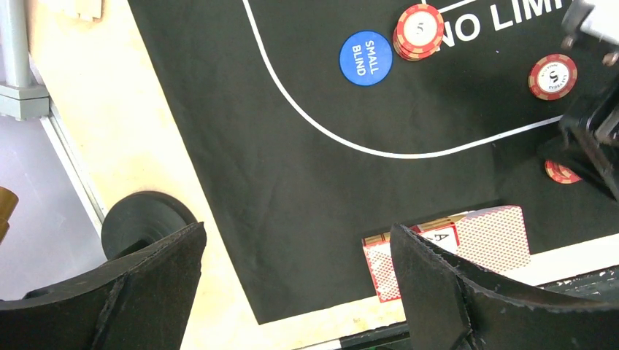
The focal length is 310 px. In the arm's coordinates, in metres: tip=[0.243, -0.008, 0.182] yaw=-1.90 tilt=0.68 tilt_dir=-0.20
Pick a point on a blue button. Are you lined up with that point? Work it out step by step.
Blue button: pixel (366, 56)
Going straight down, the gripper lands at: (322, 172)
Offset right in the picture ≈ 0.041 m
Offset up in the picture ≈ 0.110 m
Picture right, in the arm's axes = (cos(yaw), sin(yaw)) = (cos(-1.90), sin(-1.90)) = (-0.323, -0.946)
Picture up, in the arm's axes = (-sin(yaw), cos(yaw)) = (0.946, -0.323)
Move = offset right × picture right + offset up × picture up = 0.041 × (-0.323, -0.946) + 0.110 × (0.946, -0.323) = (0.091, -0.074) m
New position = tip + move = (0.243, -0.008) + (0.091, -0.074) = (0.334, -0.082) m
Length of the move = √(0.091² + (-0.074)²) = 0.117 m
Lined up (within 0.02 m)? 0.117 ≥ 0.02, so no
